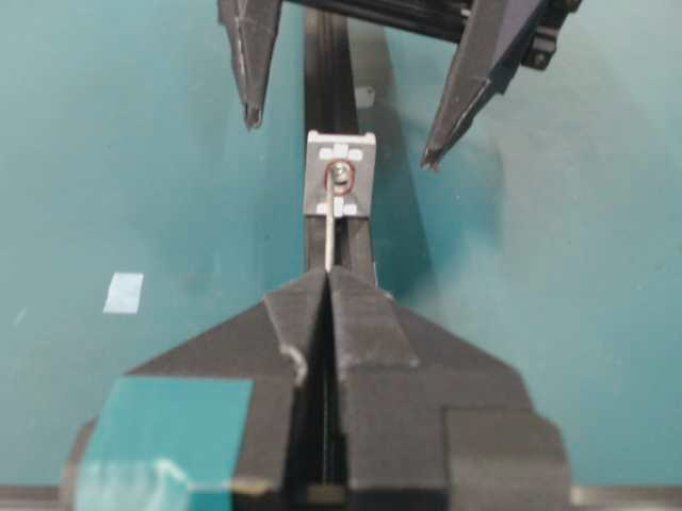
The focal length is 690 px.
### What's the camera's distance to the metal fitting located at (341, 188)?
18.7 cm

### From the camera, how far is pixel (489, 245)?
24.4 cm

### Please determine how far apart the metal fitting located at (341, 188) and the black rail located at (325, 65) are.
8.7 cm

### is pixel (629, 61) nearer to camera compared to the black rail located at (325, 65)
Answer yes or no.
No

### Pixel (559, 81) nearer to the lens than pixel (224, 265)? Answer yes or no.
No

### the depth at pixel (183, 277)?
22.5 cm

